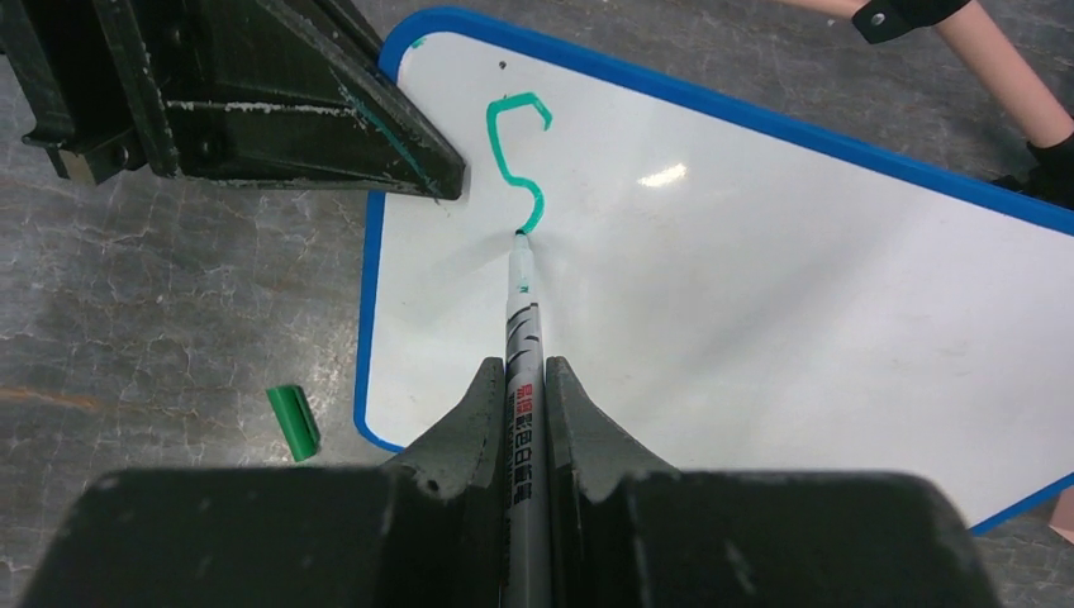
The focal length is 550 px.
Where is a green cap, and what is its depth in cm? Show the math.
Location: (289, 402)
Edges: (281, 385), (310, 455)
Size in pixels = √((310 - 281)² + (455 - 385)²) = 76 px
Actual size ≈ 4.0 cm
Depth = focal length × actual size / size in pixels = 550 × 4.0 / 76 = 28.9 cm
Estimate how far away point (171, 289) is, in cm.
29.5
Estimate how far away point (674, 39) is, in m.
0.338
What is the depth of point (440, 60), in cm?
15.0
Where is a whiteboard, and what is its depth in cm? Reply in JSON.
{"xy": [807, 317], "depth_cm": 19.3}
